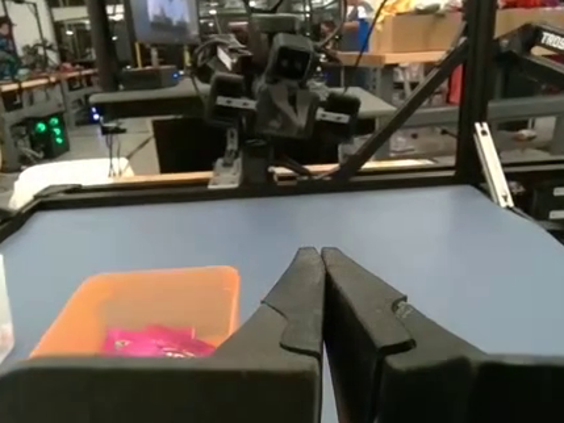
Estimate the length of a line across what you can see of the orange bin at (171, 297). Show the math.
Actual span ≈ 13.5 cm
Opposite edges: (58, 316), (237, 304)
Span in the image = sqrt((237 - 58)^2 + (316 - 304)^2) = 179 px
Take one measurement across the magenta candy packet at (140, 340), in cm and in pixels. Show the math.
Actual span ≈ 8.1 cm
Opposite edges: (104, 340), (201, 340)
Span in the image = 201 - 104 = 97 px
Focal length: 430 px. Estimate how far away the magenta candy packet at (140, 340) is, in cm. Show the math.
Distance = focal length * actual span / span in the image = 430 * 8.1 / 97 = 35.9 cm
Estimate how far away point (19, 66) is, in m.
4.40
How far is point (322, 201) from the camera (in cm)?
68.7
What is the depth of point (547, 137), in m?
2.86
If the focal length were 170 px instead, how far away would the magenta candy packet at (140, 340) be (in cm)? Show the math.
Distance = focal length * actual span / span in the image = 170 * 8.1 / 97 = 14.2 cm
